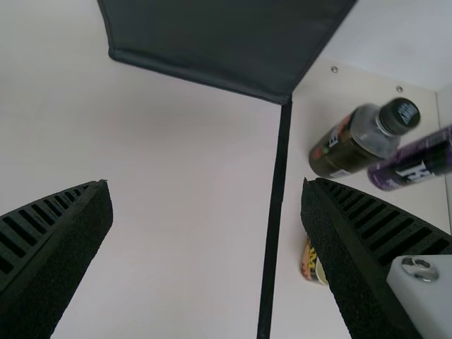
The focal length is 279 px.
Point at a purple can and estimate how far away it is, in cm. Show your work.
Pixel: (416, 159)
Edge pixels: (407, 144), (424, 180)
Apparent span = sqrt((424 - 407)^2 + (180 - 144)^2) = 40 px
Real span ≈ 5.5 cm
Distance = focal length * real span / apparent span = 279 * 5.5 / 40 = 38.4 cm
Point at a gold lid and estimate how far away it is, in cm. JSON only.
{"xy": [310, 262], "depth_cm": 37.3}
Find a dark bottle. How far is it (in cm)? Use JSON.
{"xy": [356, 137], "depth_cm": 33.5}
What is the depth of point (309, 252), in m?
0.388
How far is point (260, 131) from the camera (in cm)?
44.8
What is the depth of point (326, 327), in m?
0.376
